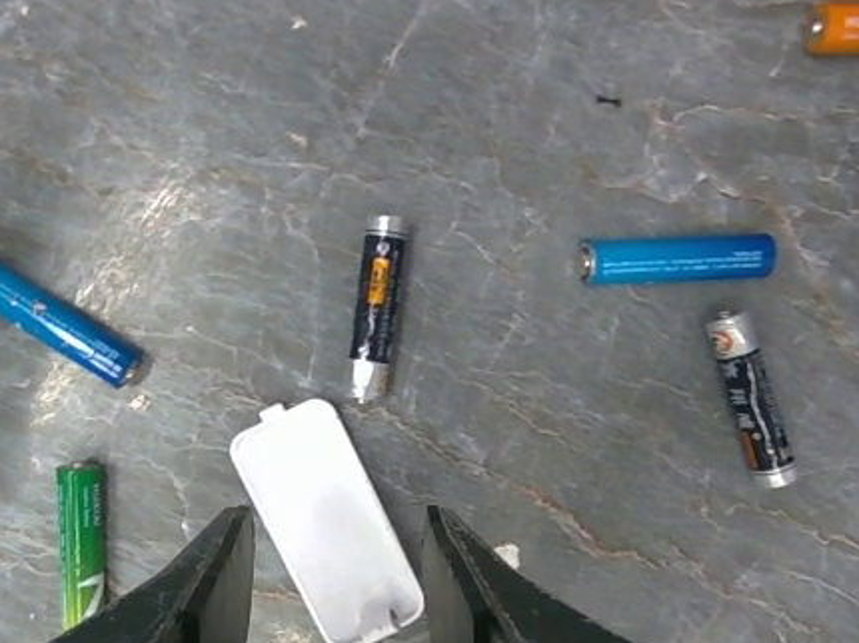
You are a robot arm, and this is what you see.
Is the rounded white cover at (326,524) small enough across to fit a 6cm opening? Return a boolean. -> True
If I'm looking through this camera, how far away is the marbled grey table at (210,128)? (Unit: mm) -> 183mm from the camera.
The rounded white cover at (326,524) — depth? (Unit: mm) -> I'd say 192mm.
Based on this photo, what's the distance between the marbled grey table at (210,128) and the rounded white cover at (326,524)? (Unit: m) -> I'd say 0.10m.
